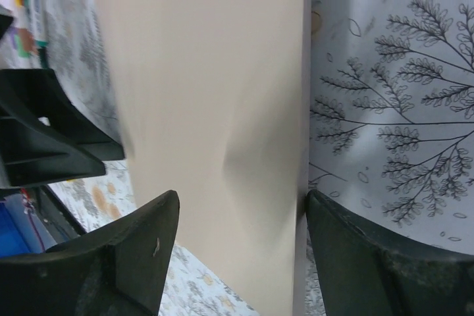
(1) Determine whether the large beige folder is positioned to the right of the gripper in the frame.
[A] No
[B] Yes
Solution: A
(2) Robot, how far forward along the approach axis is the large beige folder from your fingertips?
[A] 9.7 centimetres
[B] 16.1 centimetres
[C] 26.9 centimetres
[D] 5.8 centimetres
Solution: A
